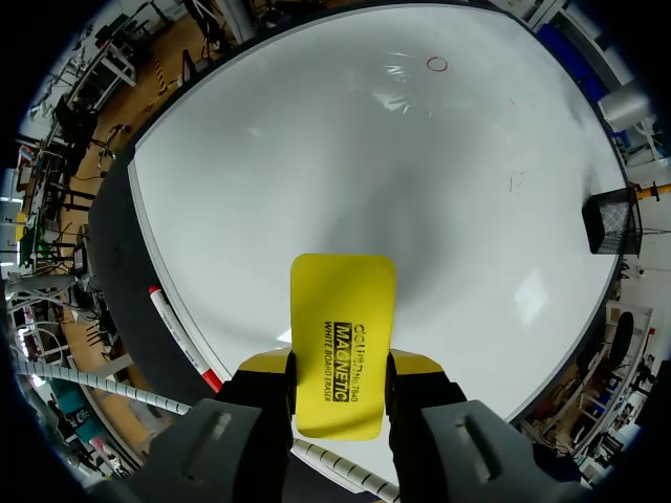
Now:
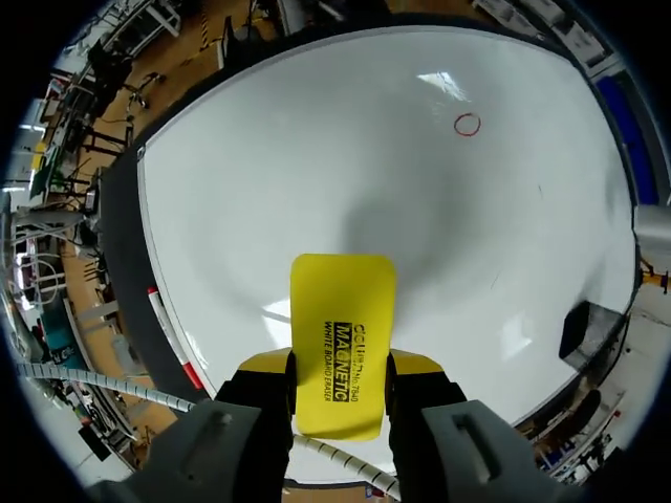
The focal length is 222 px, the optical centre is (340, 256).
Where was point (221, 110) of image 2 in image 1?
[215, 91]
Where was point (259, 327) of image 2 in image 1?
hidden
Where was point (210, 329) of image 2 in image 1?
[230, 309]
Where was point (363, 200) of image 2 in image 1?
[374, 124]
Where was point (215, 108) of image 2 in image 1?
[208, 92]
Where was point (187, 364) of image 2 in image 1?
[207, 372]
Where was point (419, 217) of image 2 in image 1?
[427, 130]
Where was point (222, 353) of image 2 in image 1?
[250, 338]
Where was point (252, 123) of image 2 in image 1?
[249, 91]
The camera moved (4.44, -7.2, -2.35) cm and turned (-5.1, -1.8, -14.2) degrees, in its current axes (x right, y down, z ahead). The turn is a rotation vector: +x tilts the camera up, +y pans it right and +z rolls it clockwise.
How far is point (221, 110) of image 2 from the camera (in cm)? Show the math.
In image 1: (215, 91)
Lens distortion: too large to triangulate
Depth by eye: about 17.7 cm
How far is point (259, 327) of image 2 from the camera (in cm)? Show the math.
In image 1: hidden, so can't triangulate
Depth by eye: about 19.4 cm
